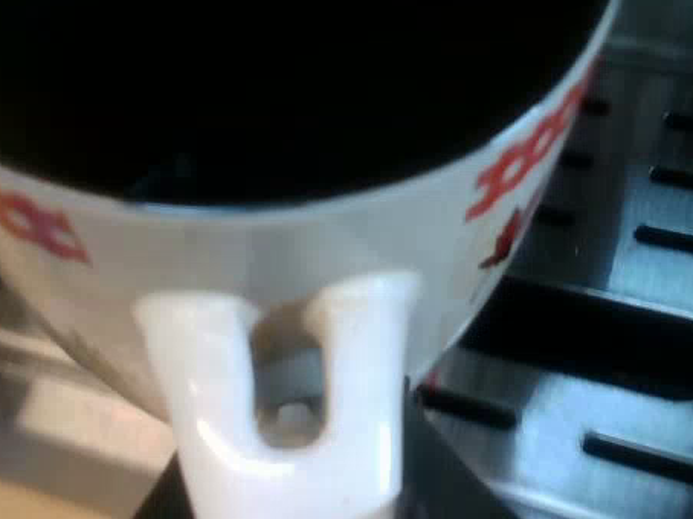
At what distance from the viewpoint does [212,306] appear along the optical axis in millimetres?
89

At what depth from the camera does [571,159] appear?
0.770 ft

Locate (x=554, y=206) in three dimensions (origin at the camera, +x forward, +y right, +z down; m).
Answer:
(0.225, 0.050, -0.013)

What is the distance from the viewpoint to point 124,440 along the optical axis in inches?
9.24

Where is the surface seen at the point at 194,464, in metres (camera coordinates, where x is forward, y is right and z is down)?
(0.083, -0.013, 0.018)

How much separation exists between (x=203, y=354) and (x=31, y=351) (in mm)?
157

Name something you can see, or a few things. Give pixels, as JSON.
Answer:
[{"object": "mug", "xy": [237, 235]}]

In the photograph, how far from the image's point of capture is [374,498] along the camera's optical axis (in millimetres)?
84

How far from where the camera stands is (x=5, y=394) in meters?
0.240

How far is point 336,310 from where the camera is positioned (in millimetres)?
90

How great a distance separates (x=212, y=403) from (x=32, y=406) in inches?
6.76

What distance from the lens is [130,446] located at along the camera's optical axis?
0.768 feet

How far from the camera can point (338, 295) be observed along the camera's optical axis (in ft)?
0.296
